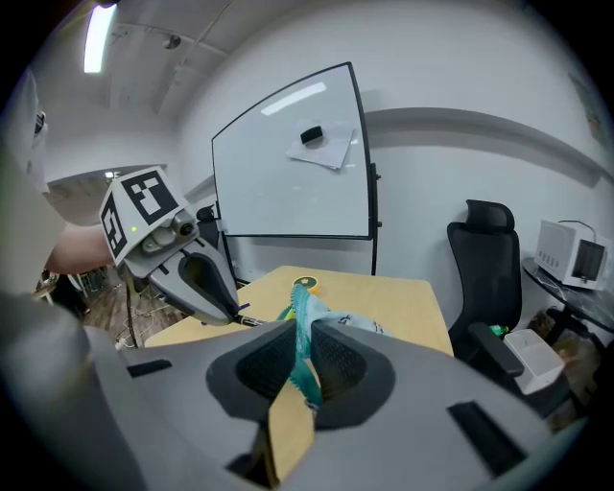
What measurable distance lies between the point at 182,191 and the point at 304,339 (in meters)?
2.811

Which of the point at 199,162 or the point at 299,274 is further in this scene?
the point at 199,162

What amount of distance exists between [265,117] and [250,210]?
0.592 m

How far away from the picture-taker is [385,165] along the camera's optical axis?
71.8 cm

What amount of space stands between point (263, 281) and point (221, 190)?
0.931 meters

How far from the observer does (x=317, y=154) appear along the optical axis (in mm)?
608

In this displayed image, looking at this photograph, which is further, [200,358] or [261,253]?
[261,253]

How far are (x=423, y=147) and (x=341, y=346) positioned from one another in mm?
1025

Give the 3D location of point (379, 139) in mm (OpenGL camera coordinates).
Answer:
(426, 645, -681)

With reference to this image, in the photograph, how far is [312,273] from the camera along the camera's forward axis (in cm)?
56.9

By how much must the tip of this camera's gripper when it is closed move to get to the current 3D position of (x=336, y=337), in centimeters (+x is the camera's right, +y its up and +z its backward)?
(2.4, 0.1, 3.0)

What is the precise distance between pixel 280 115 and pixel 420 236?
1.057m

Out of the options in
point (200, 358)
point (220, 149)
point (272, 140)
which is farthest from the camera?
point (220, 149)

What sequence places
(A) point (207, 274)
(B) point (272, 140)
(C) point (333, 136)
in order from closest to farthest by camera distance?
(A) point (207, 274) → (C) point (333, 136) → (B) point (272, 140)

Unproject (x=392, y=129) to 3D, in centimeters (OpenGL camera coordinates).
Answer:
(49.8, 69.2, -62.6)

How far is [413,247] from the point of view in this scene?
770 mm

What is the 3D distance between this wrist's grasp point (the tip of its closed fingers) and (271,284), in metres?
0.431

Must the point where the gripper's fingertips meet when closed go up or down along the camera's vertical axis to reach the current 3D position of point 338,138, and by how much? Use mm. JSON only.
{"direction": "up", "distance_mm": 539}

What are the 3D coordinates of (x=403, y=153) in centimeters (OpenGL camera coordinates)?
(54.9, 54.2, -64.7)

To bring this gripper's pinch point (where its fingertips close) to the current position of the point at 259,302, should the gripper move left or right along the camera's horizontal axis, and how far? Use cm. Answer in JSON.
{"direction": "left", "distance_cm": 13.4}

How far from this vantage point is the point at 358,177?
56.2cm

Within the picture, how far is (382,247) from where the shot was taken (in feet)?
2.849

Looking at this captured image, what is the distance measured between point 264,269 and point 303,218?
0.924 meters

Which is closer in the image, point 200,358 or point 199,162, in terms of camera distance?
point 200,358

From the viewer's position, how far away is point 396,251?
829 mm

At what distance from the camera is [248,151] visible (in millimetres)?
787

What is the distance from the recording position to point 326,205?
668mm
